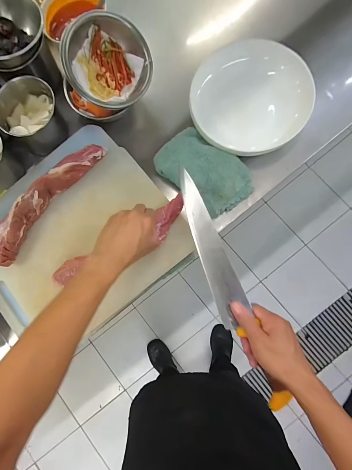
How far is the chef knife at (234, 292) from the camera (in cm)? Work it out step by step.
Opposite edges: (181, 174), (285, 406)
Actual size across the view ≈ 41.8 cm
Size in pixels = √((285 − 181)² + (406 − 174)²) = 254 px
Focal length ≈ 250 px
Distance from the camera = focal length × actual size / size in pixels = 250 × 41.8 / 254 = 41.1 cm
